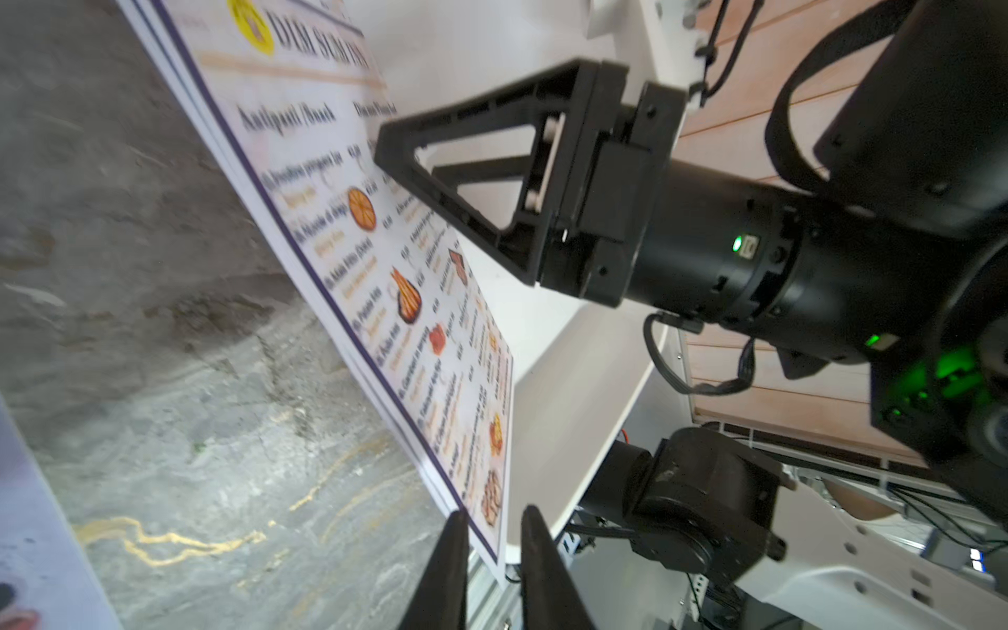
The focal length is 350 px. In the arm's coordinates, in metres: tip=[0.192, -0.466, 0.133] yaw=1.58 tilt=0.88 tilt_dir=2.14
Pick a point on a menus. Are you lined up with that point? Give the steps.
Menus: at (380, 285)
Where the gripper would land if lowered vertically: (430, 483)
Gap right in the image: about -0.010 m
Gap up in the image: about 0.061 m
Image right, in the arm's axes = (cos(yaw), sin(yaw)) = (cos(1.58), sin(1.58)) = (-0.009, 1.000)
Image up, in the arm's axes = (-sin(yaw), cos(yaw)) = (-1.000, -0.009)
Move = gap right * image right + gap up * image up = -0.010 * (-0.009, 1.000) + 0.061 * (-1.000, -0.009) = (-0.061, -0.011) m
Goal = tip + move = (0.192, -0.466) + (-0.061, -0.011) = (0.131, -0.477) m
Length of the move = sqrt((-0.061)^2 + (-0.011)^2) = 0.062 m
Lined up (within 0.02 m)? 0.062 >= 0.02, so no
